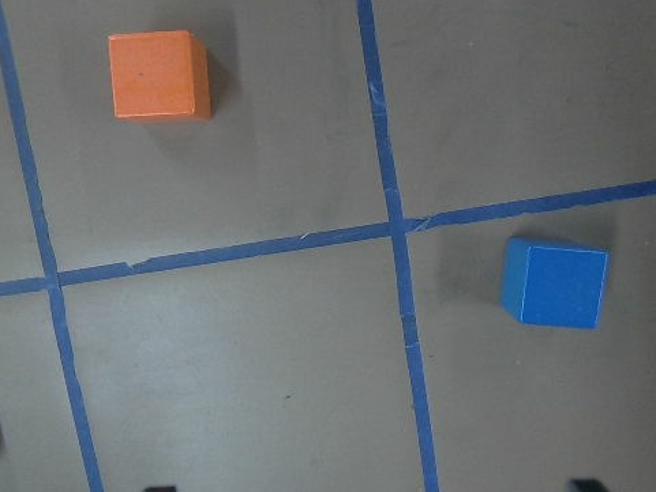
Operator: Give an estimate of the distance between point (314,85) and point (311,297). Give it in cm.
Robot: about 14.6 centimeters
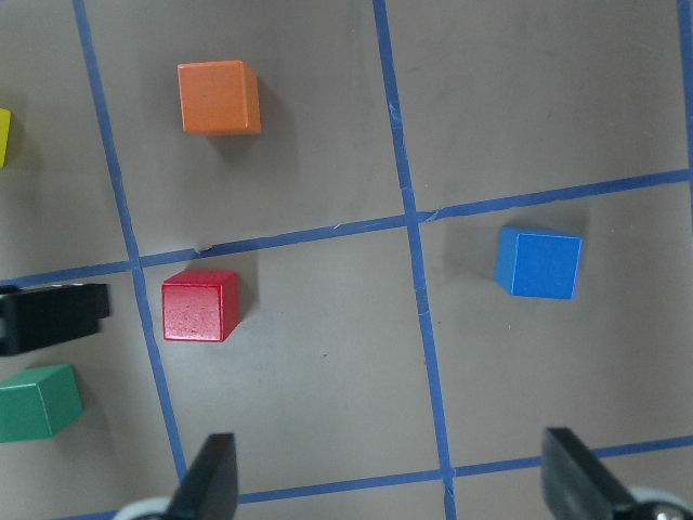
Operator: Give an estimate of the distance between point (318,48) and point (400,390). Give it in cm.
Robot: about 29.4 centimeters
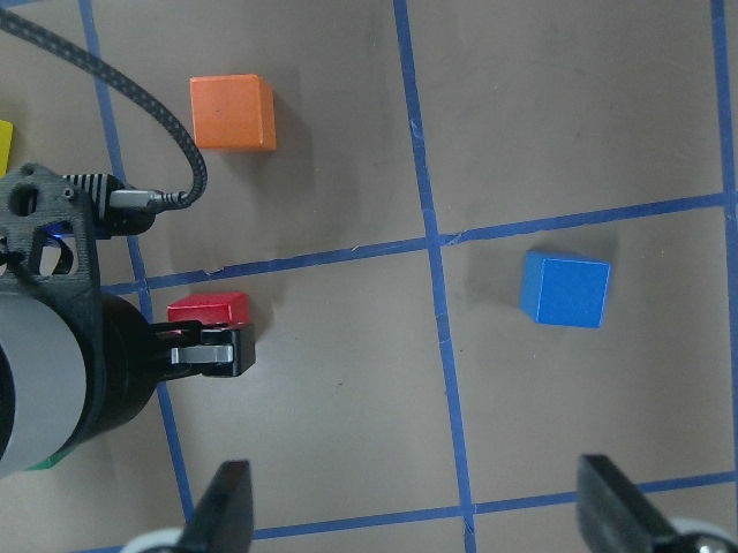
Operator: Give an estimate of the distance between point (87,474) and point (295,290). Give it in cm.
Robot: about 25.5 centimeters
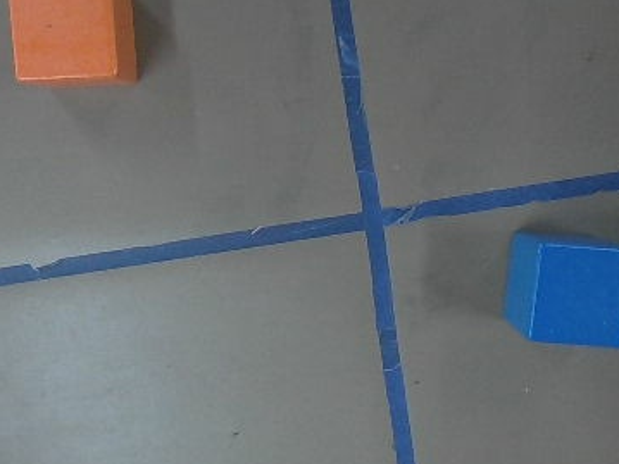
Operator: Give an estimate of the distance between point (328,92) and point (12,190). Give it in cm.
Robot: about 18.1 centimeters
